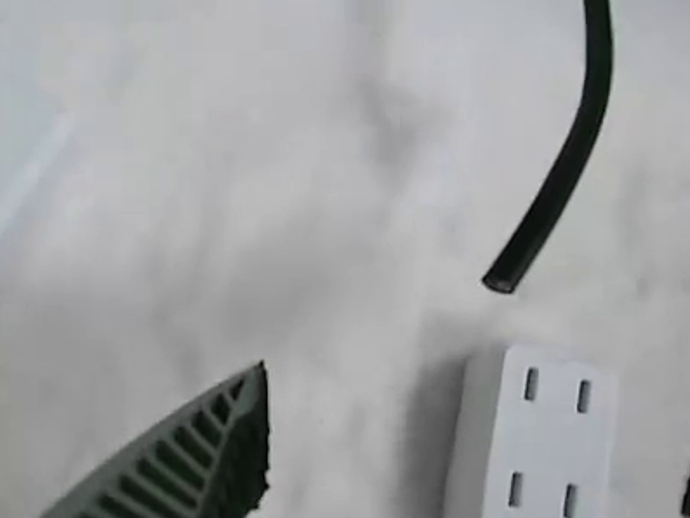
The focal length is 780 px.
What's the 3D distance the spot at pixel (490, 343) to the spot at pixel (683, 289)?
approx. 55 millimetres

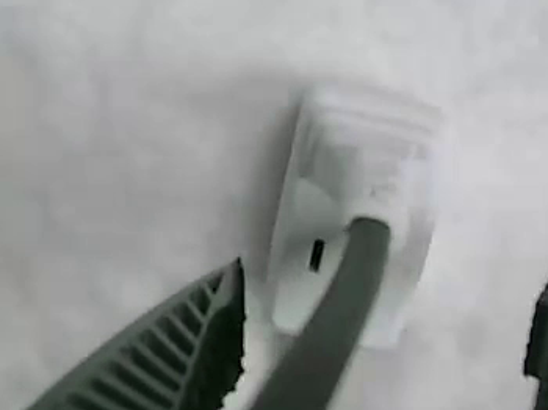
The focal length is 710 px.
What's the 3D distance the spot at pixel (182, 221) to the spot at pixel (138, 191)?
approx. 12 millimetres

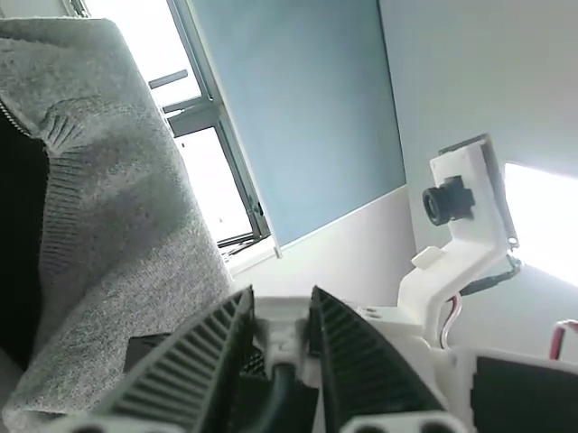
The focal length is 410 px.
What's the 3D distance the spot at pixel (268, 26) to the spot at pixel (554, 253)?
approx. 1769 millimetres

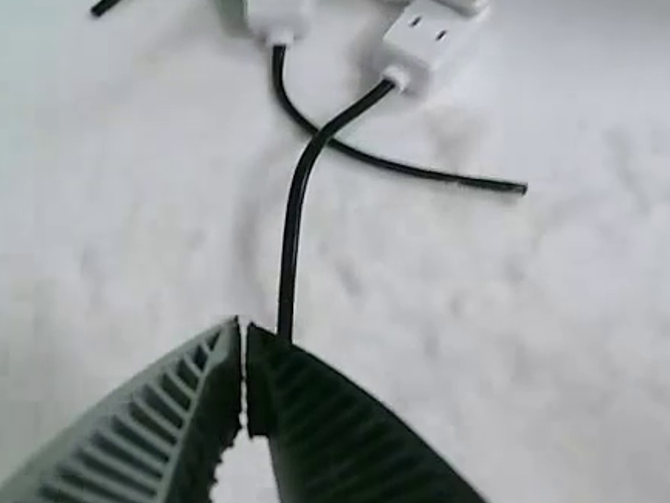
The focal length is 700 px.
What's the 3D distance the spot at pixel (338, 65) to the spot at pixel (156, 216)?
approx. 104 millimetres

